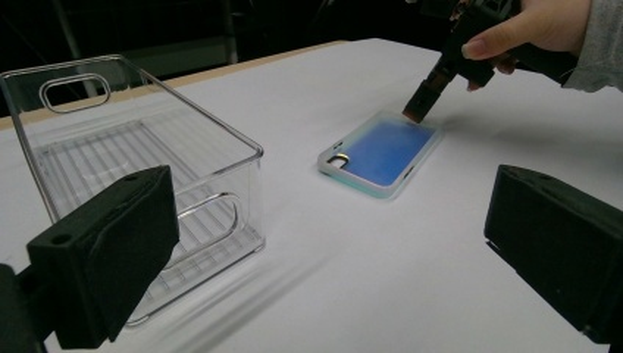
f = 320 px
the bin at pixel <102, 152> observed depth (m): 0.307
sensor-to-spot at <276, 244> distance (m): 0.219
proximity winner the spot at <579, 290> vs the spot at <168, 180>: spot at <579, 290>
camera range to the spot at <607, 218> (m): 0.062
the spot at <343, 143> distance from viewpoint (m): 0.327
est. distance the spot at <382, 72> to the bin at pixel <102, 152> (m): 0.412
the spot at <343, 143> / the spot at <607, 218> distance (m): 0.269
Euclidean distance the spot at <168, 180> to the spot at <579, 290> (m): 0.099
